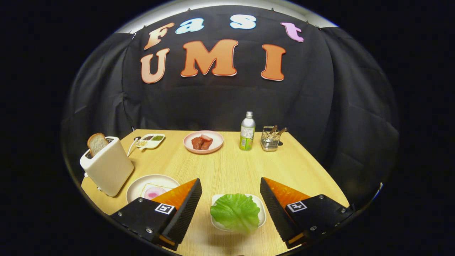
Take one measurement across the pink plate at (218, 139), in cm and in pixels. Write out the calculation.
True span ≈ 20.8 cm
Opposite edges: (183, 142), (223, 142)
Span in pixels = 223 - 183 = 40 px
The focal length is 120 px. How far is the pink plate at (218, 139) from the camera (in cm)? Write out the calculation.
Distance from the camera = focal length * true span / span in pixels = 120 * 20.8 / 40 = 62.4 cm
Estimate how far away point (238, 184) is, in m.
0.347
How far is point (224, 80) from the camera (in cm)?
66.8
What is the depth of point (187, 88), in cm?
70.8
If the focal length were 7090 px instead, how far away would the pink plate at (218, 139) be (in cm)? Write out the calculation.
Distance from the camera = focal length * true span / span in pixels = 7090 * 20.8 / 40 = 3686.8 cm
